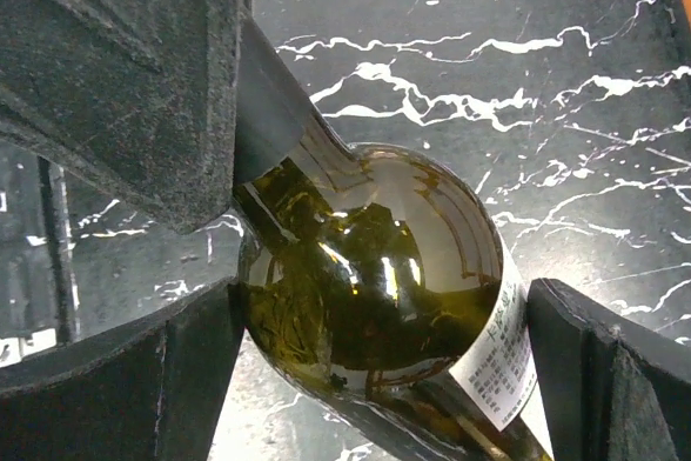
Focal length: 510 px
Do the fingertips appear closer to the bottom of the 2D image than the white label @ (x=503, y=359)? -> no
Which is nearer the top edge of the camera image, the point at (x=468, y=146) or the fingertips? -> the point at (x=468, y=146)
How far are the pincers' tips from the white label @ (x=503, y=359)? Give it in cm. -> 3.8 cm
